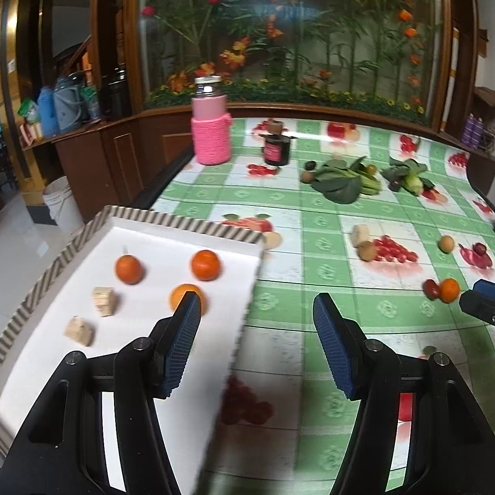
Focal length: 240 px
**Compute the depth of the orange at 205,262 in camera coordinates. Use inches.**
Looks like 9.6 inches.

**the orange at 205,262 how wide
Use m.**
Around 0.032 meters across.

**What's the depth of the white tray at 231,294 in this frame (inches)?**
9.7 inches or so.

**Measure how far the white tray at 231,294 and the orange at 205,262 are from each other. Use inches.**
It's about 1.7 inches.

